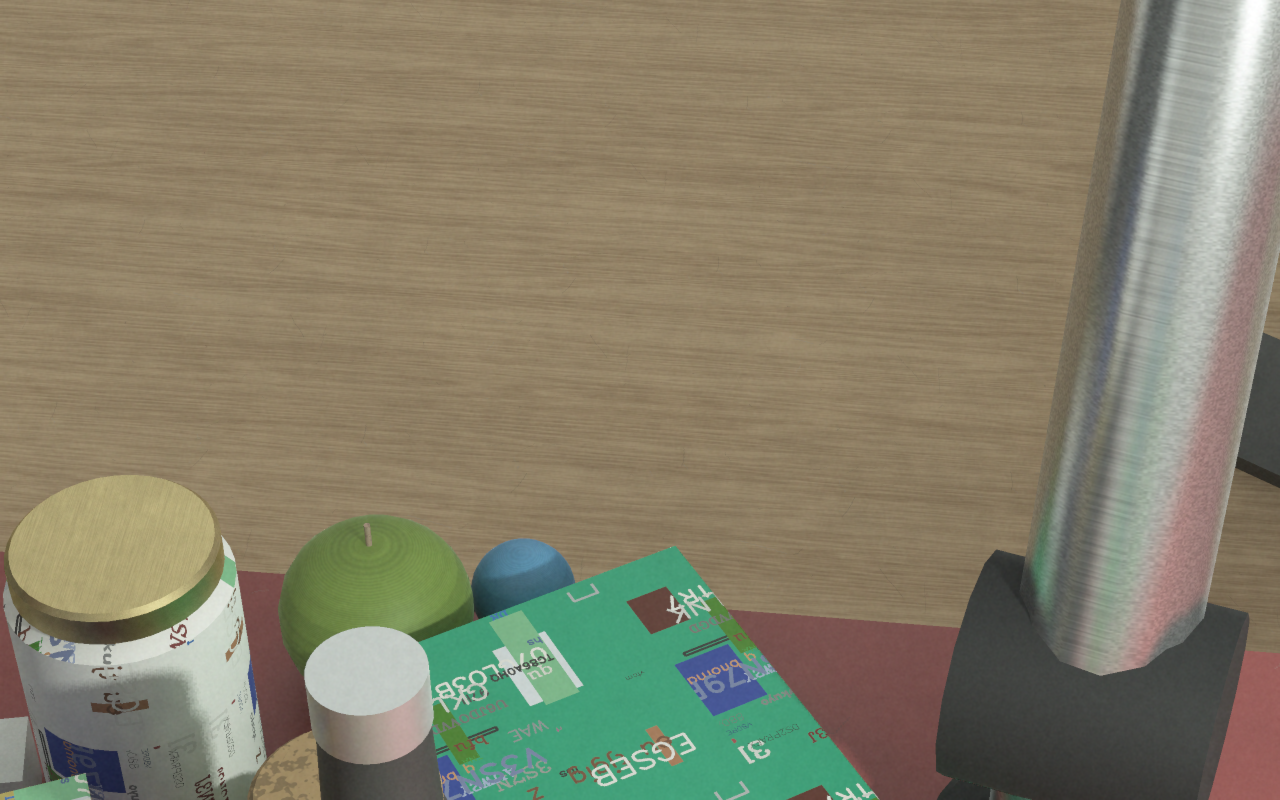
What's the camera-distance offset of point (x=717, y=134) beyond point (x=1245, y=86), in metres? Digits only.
2.030

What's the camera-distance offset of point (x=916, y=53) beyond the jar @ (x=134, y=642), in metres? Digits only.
2.006

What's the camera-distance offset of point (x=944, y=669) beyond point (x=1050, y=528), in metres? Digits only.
0.207

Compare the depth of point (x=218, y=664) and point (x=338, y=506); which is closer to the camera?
point (x=218, y=664)

